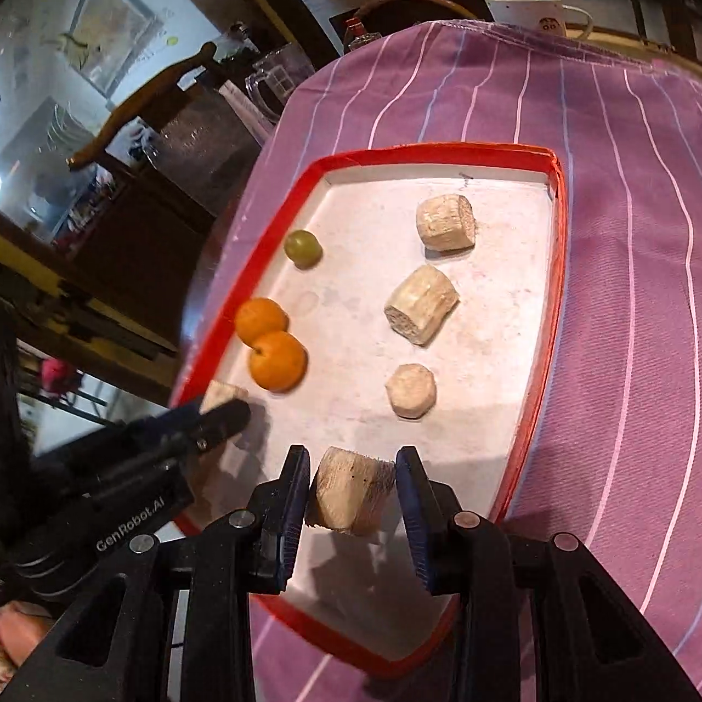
Query: How wide is the orange at 276,363 where the fingers would close on it?
Result: 3.4 centimetres
